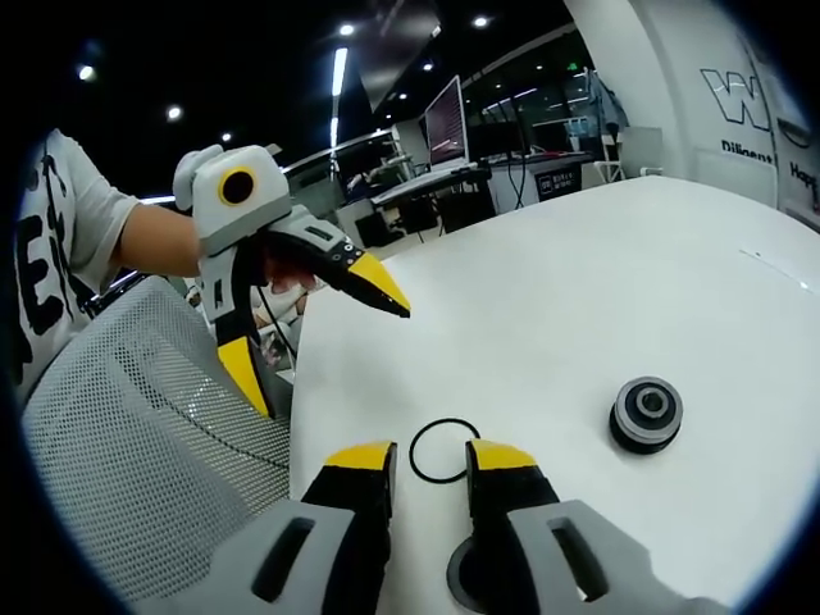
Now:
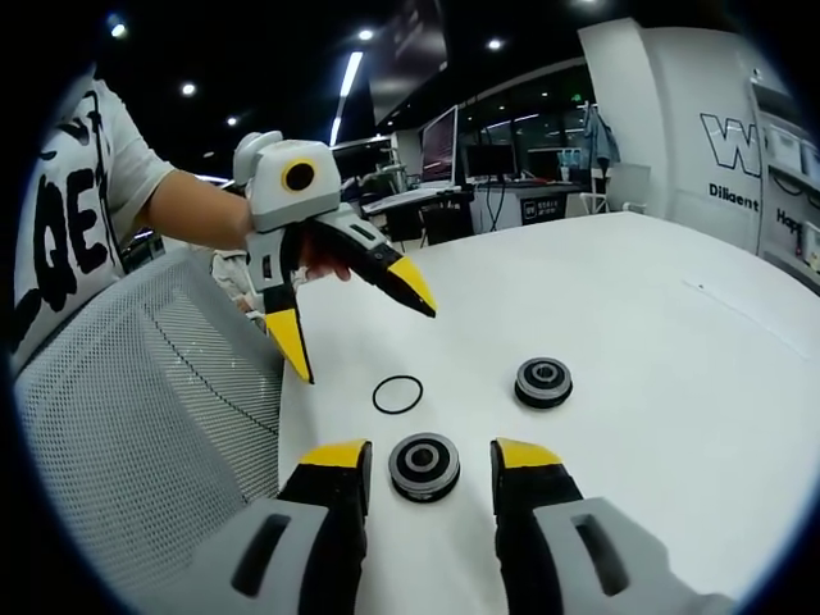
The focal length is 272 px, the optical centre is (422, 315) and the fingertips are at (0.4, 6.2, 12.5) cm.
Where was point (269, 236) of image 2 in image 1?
[220, 258]
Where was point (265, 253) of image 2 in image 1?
[217, 277]
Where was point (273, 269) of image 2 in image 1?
[224, 295]
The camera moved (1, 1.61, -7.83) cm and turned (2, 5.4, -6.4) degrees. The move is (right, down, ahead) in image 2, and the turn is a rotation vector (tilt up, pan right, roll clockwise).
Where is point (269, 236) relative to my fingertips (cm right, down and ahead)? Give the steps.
In image 1: (220, 258)
Lens distortion: too large to triangulate
Estimated depth ~ 18.4 cm
Right of the camera ~ -12.0 cm
Down from the camera ~ -6.2 cm
From the fingertips = (right, down, depth) - fingertips = (-12.0, -6.2, 18.4) - (0.4, 6.2, 12.5) = (-12.4, -12.4, 5.9) cm
Is that point where the fingertips would close? no
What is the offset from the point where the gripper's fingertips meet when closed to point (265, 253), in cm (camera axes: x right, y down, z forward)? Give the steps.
In image 1: (217, 277)
Lens distortion: too large to triangulate
Estimated depth ~ 17.5 cm
Right of the camera ~ -11.7 cm
Down from the camera ~ -4.6 cm
From the fingertips = (right, down, depth) - fingertips = (-11.7, -4.6, 17.5) - (0.4, 6.2, 12.5) = (-12.1, -10.8, 5.0) cm
Is that point where the fingertips would close? no
